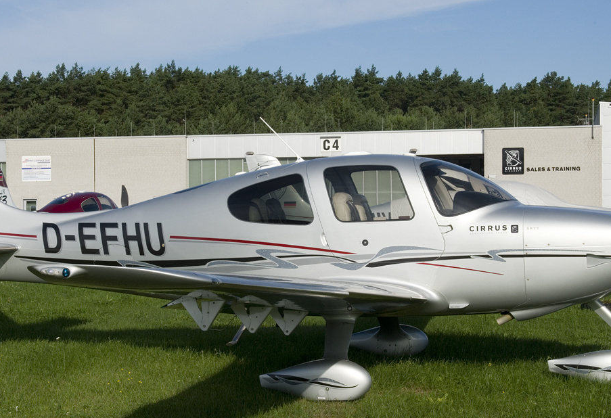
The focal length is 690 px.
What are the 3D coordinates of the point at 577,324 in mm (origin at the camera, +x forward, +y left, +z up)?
(10341, -4023, -1712)

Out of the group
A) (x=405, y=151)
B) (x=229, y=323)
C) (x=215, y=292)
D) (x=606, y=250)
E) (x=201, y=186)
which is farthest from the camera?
(x=405, y=151)

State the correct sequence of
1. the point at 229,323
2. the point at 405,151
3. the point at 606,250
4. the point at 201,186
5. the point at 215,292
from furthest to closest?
the point at 405,151, the point at 229,323, the point at 201,186, the point at 606,250, the point at 215,292

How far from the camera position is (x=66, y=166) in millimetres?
46817

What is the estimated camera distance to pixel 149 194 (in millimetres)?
46075

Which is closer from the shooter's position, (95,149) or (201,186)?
(201,186)

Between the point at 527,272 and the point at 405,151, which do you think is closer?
the point at 527,272

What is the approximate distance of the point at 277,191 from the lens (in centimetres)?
732

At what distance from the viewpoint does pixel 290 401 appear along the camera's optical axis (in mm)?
6712

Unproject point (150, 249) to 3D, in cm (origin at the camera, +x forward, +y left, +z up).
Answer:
(770, 174, -45)

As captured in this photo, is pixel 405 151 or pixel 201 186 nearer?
pixel 201 186

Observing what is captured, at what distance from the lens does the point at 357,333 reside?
9103 millimetres

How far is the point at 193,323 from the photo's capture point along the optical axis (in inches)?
427

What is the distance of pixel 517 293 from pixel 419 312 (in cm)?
97

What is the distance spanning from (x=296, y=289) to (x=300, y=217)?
57.5 inches

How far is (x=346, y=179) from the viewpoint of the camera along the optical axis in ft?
23.7

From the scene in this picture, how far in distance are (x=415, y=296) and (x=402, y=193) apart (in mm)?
1107

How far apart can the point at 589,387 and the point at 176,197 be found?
4.76m

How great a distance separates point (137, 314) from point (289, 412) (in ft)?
19.9

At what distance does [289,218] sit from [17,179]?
44.3 meters

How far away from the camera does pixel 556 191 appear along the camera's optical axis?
4492cm

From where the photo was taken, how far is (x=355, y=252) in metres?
7.02

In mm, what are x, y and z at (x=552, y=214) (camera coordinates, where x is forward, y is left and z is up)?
(6857, -2412, -59)
